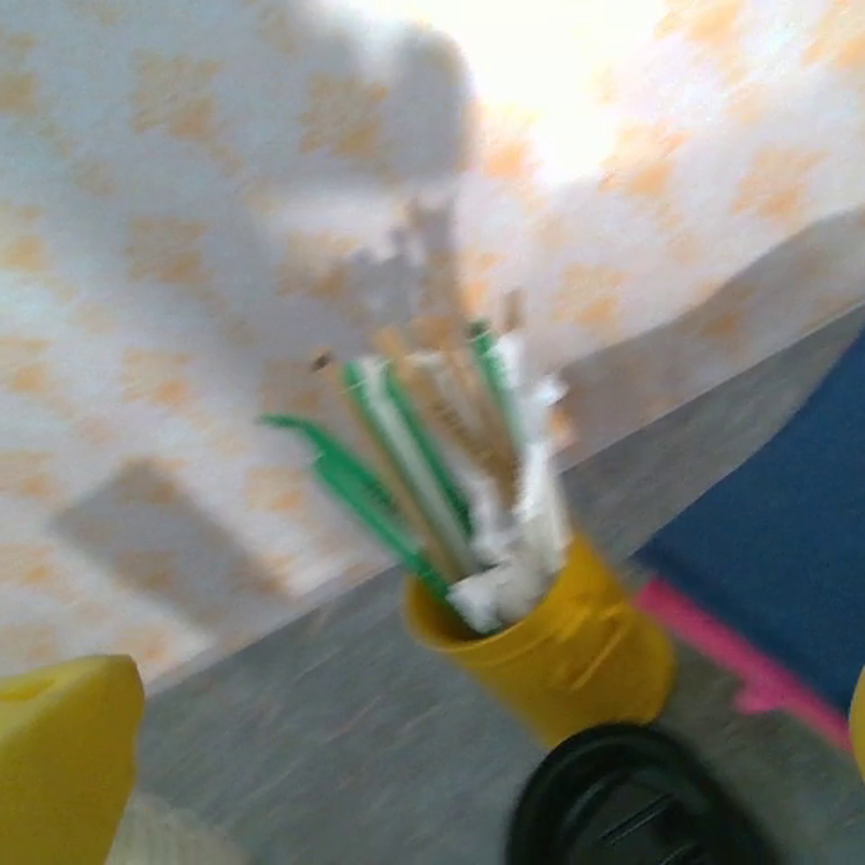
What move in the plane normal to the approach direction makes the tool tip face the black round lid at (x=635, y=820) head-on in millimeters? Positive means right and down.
+53, +183
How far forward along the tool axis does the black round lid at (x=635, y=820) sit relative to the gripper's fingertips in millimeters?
108
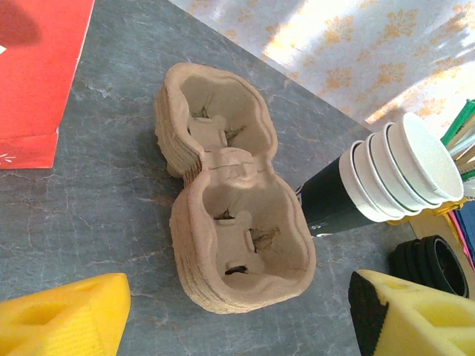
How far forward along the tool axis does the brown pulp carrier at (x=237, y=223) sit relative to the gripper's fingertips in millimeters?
148
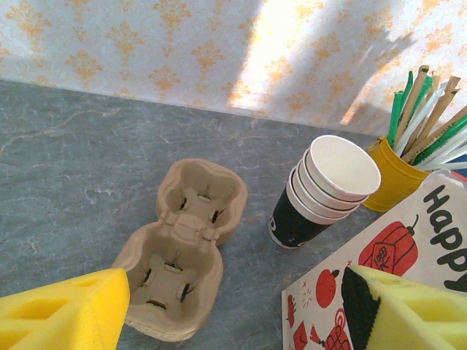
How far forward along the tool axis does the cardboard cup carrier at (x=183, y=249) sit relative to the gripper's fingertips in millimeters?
180
